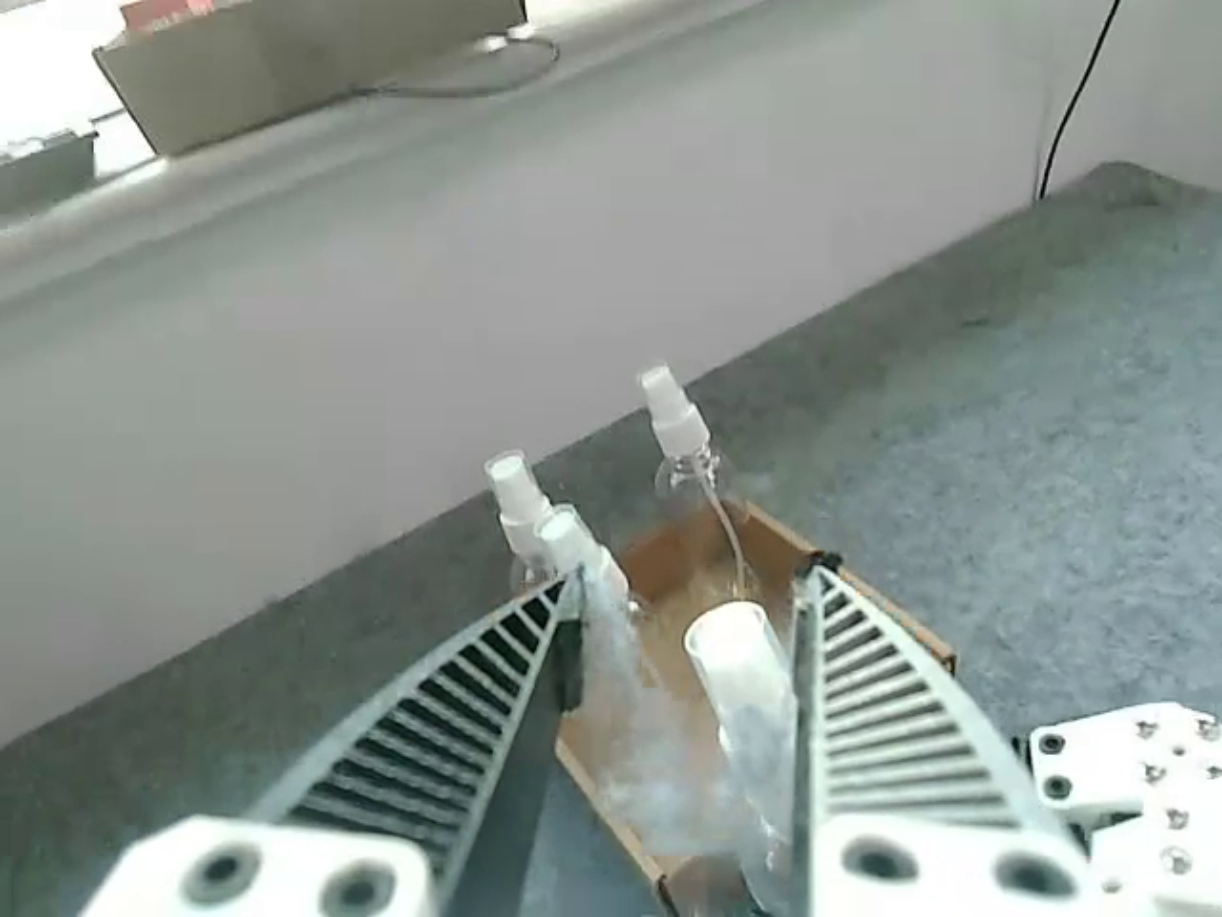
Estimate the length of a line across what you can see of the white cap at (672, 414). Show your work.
Real span ≈ 4.2 cm
Edges: (650, 369), (692, 453)
Span in the image = √((692 − 650)² + (453 − 369)²) = 94 px
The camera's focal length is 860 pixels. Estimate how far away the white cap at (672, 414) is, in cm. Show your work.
Distance from the camera = focal length × real span ÷ span in the image = 860 × 4.2 ÷ 94 = 38.4 cm
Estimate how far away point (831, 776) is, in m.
0.088
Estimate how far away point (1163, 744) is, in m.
0.176
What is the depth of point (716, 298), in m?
0.607
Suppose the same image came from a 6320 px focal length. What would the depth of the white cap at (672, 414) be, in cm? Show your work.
Distance from the camera = focal length × real span ÷ span in the image = 6320 × 4.2 ÷ 94 = 282.4 cm
